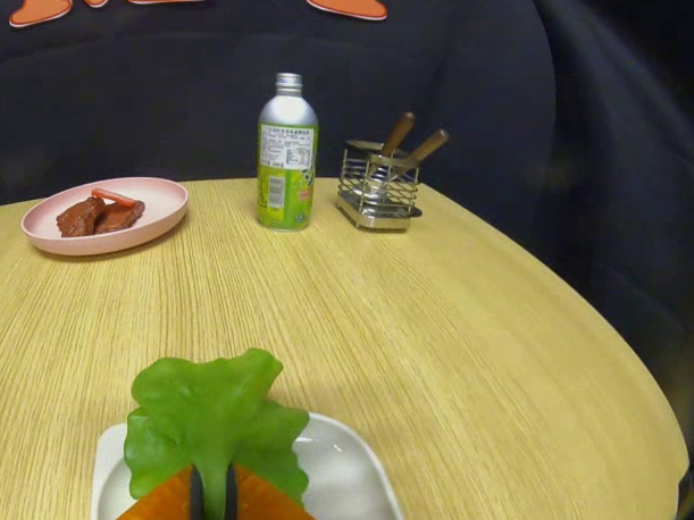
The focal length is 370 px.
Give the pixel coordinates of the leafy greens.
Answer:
(211, 419)

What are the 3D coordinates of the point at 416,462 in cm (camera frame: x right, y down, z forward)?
(4.7, 11.9, 17.3)

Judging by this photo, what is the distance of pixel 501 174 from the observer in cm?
82.5

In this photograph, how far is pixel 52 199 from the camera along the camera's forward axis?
1.262 feet

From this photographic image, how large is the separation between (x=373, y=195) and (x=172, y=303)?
274 millimetres

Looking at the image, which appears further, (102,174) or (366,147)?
(102,174)

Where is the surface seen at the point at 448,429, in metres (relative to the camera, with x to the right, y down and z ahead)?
(0.069, 0.109, 0.199)

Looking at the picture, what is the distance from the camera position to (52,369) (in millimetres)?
175

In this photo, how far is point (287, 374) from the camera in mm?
219

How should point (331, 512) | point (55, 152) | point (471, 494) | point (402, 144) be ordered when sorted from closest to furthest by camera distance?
point (331, 512)
point (471, 494)
point (55, 152)
point (402, 144)

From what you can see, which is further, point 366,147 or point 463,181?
point 463,181

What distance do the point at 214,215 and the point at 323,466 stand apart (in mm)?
386

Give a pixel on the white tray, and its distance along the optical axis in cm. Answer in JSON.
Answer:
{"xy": [359, 491], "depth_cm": 14.6}

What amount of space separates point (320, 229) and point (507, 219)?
0.642 m

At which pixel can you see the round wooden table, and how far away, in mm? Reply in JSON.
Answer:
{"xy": [387, 349], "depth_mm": 259}

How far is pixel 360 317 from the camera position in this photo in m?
0.290

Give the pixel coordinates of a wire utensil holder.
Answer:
(378,187)

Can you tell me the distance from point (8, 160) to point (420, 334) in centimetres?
76.0

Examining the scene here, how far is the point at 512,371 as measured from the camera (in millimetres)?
259

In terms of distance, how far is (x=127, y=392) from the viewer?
0.177 meters

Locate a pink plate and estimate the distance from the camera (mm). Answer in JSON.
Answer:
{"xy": [160, 203], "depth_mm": 443}

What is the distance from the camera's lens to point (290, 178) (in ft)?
1.255

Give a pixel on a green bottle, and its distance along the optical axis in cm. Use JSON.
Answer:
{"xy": [287, 158], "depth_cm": 36.9}
